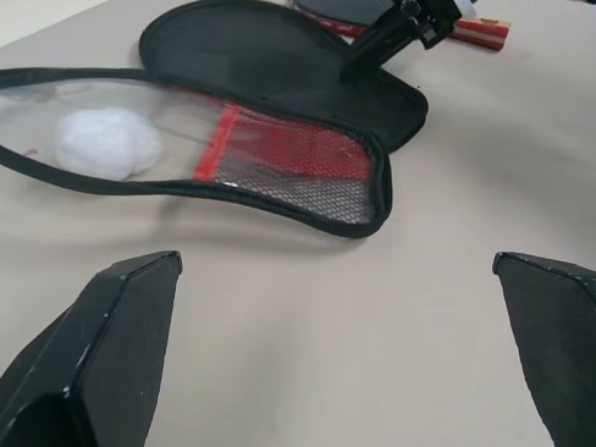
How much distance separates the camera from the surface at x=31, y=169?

216 millimetres

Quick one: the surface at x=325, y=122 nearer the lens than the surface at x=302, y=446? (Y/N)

N

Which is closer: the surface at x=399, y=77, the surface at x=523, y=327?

The surface at x=523, y=327

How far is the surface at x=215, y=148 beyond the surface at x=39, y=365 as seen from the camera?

256 millimetres

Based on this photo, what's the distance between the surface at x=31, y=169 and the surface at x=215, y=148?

123 millimetres

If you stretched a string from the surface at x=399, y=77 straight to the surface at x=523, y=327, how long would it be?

394 millimetres

